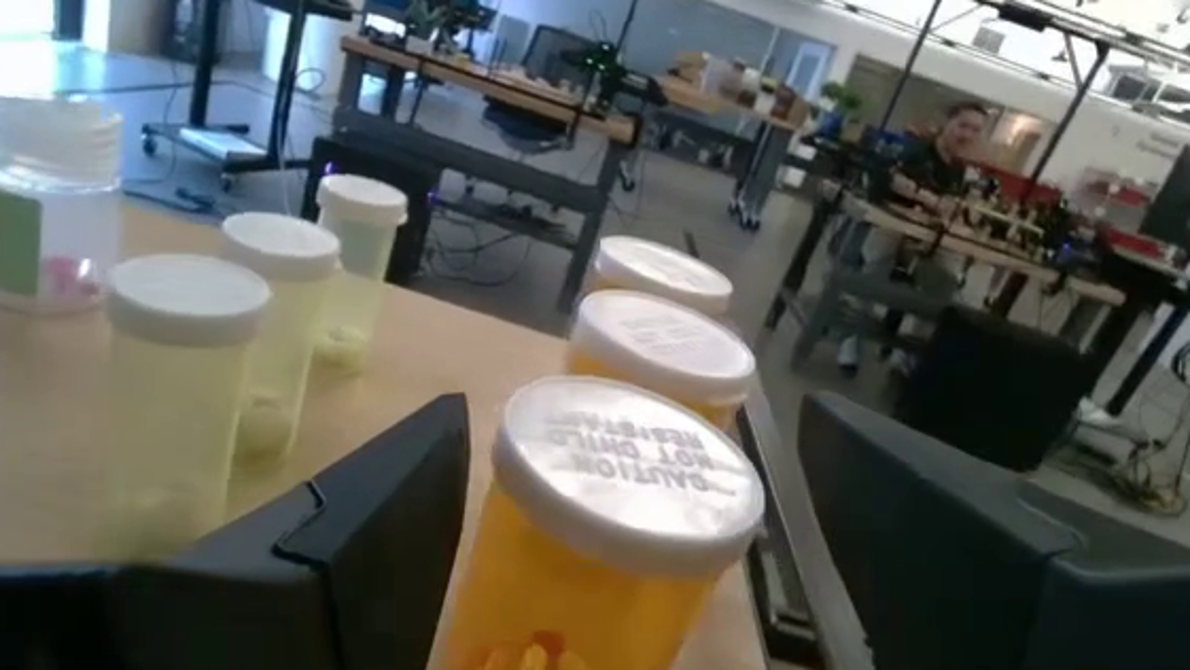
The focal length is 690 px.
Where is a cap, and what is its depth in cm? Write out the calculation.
Pixel: (648, 336)
Edges: (578, 317), (755, 376)
Size in pixels = √((755 − 578)² + (376 − 317)²) = 187 px
Real size ≈ 4.4 cm
Distance from the camera = focal length × real size ÷ size in pixels = 690 × 4.4 ÷ 187 = 16.2 cm
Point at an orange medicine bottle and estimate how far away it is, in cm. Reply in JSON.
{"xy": [624, 499], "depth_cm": 9.3}
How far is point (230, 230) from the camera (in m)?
0.157
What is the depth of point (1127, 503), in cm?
299.1
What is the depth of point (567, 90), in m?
3.052
